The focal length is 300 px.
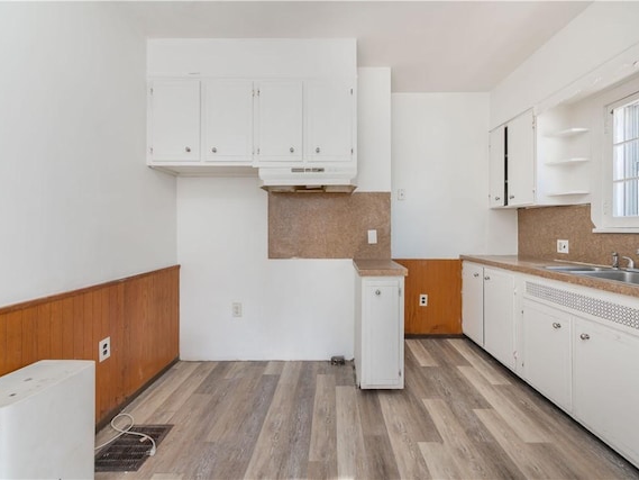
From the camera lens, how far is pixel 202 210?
2846 mm

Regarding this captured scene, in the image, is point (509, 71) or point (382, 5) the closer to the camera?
point (382, 5)

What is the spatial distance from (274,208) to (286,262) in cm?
51

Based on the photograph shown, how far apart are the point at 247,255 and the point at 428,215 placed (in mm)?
1962

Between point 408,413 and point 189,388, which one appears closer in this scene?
point 408,413

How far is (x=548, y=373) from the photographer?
194 centimetres

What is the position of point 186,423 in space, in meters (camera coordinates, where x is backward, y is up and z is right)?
(-1.90, -1.12, -0.81)

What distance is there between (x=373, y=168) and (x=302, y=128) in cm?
74

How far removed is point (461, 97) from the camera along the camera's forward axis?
3259mm

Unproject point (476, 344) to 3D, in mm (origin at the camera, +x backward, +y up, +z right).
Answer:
(-2980, -1051, 1587)

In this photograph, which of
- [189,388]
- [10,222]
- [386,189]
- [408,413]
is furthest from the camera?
[386,189]

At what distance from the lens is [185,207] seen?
2.85 m

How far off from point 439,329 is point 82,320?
3.09 m

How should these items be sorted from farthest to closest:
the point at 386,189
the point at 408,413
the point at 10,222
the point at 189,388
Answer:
the point at 386,189 → the point at 189,388 → the point at 408,413 → the point at 10,222

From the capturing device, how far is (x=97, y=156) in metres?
1.91

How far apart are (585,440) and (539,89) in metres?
2.55

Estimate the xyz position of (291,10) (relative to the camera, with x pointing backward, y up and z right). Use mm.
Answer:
(-2097, 1571, -188)

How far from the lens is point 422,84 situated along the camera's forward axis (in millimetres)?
3087

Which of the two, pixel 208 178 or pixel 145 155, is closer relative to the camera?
pixel 145 155

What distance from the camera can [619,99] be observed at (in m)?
2.00

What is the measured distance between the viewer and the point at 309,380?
239cm

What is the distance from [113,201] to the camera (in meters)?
2.04

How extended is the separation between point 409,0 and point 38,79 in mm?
2127
